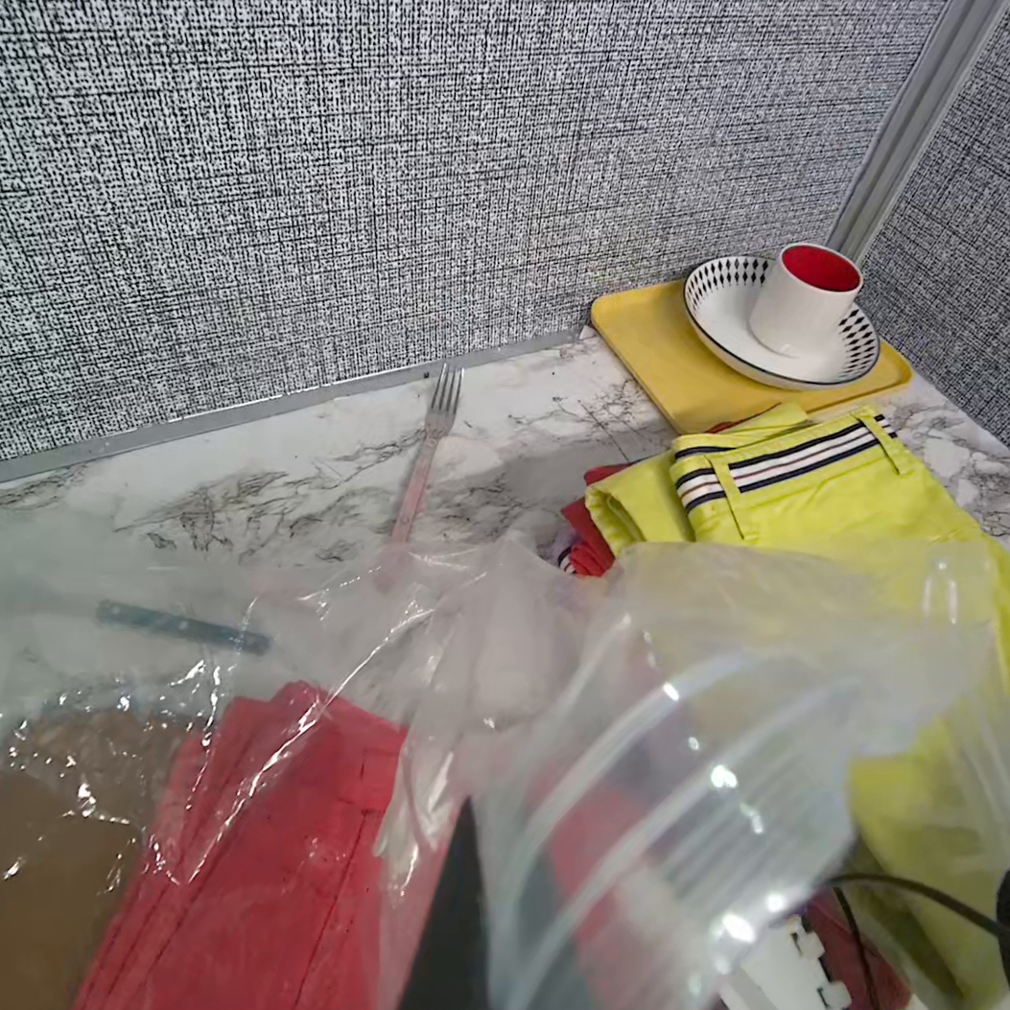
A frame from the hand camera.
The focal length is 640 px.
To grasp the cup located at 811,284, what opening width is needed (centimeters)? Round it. roughly 8 centimeters
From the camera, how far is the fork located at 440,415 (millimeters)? roughly 570 millimeters
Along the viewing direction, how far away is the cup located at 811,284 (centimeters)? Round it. roughly 66 centimeters
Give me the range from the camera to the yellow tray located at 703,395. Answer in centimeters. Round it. roughly 62 centimeters
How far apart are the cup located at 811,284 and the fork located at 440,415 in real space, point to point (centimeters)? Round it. roughly 41 centimeters
